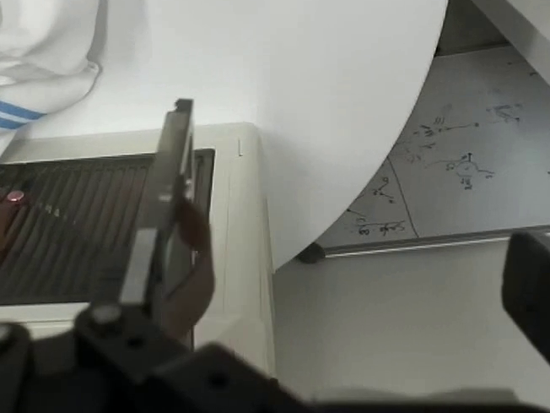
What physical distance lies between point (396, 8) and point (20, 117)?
36.7 centimetres

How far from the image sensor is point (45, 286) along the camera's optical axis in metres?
0.453

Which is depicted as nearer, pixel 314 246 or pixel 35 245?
pixel 35 245

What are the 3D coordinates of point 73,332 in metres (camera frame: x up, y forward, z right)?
(-0.024, 0.114, -0.038)

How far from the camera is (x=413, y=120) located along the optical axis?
1240 millimetres

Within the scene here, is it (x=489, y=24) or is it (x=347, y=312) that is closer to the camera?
(x=347, y=312)

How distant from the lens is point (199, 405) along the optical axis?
0.087 m

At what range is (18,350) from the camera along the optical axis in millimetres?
101

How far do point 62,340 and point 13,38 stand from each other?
1.416ft

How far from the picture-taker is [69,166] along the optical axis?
0.597 meters

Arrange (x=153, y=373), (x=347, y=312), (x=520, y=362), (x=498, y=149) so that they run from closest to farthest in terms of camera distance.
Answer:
(x=153, y=373) → (x=520, y=362) → (x=347, y=312) → (x=498, y=149)

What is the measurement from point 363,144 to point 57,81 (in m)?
0.316

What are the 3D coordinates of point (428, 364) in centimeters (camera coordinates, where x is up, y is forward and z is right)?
(-19.3, 79.1, 18.7)

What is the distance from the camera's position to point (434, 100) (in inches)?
51.07

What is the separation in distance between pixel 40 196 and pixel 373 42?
0.345 metres

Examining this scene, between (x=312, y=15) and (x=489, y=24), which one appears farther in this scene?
(x=489, y=24)

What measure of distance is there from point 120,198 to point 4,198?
111 mm

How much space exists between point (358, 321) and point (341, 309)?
1.16 inches

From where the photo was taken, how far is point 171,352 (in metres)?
0.105

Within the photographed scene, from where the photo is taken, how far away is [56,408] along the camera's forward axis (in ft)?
0.358

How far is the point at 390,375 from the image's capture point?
0.780 m

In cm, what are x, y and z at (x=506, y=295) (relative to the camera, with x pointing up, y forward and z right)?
(-2.3, 17.0, 6.0)

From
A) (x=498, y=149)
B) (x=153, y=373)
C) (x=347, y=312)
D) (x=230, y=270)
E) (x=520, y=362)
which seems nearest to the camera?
(x=153, y=373)
